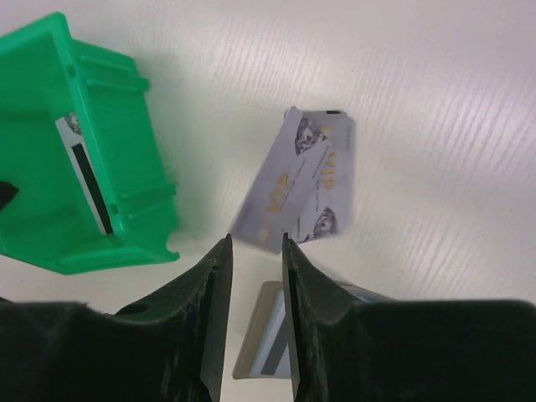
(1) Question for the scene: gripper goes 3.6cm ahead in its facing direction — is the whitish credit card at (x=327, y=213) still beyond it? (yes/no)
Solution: Yes.
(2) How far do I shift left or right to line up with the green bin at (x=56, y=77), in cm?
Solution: Left: 17cm.
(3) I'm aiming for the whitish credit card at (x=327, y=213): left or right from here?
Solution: Right.
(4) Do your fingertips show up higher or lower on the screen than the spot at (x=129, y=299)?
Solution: Higher.
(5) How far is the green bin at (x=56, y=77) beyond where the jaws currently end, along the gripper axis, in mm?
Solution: Approx. 167mm.
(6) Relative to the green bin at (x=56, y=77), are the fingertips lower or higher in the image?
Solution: Lower.
